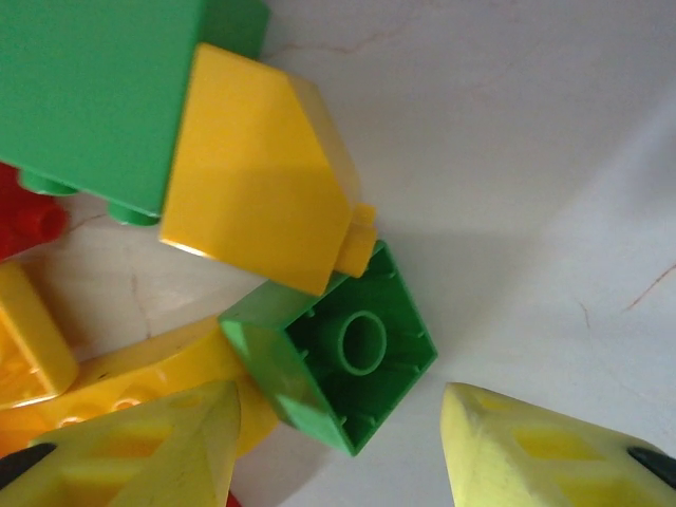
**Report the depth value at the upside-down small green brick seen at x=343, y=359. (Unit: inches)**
3.2 inches.

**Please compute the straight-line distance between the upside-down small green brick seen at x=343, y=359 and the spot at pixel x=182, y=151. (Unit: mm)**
48 millimetres.

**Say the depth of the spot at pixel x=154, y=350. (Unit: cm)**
10.2 centimetres.

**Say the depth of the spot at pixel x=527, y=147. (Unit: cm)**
8.8 centimetres.

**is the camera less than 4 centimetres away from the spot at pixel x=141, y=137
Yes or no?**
No.

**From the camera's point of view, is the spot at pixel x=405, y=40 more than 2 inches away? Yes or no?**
Yes.

